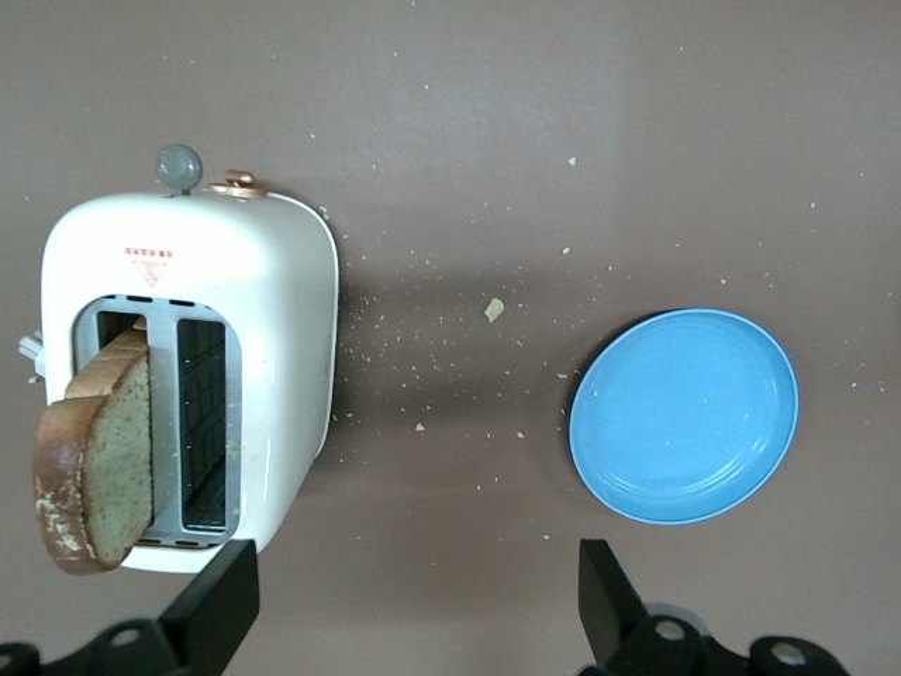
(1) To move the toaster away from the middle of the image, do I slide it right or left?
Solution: left
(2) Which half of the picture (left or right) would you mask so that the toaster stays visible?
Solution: right
